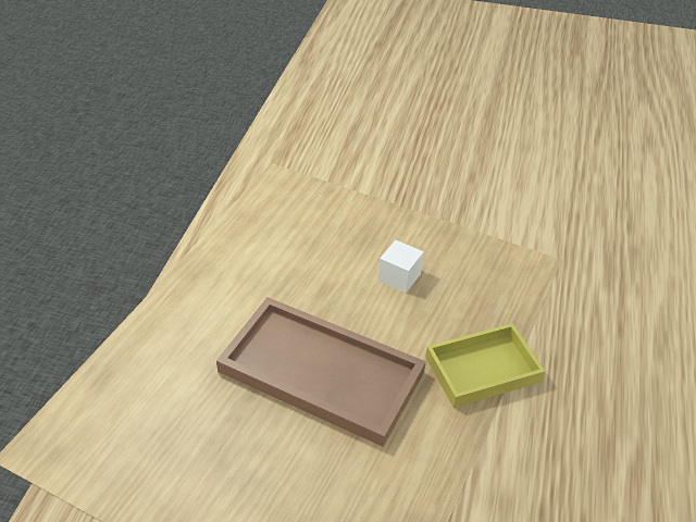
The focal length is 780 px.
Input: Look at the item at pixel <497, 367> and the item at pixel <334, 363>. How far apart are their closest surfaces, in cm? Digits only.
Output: 0.9
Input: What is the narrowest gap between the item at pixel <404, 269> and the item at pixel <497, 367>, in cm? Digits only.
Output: 8.8
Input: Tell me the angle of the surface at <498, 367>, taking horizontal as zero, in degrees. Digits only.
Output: 0
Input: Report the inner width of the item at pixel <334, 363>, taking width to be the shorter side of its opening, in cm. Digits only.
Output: 8.1
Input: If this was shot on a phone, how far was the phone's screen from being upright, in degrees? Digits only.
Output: 44
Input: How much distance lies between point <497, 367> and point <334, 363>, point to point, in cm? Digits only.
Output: 16.2
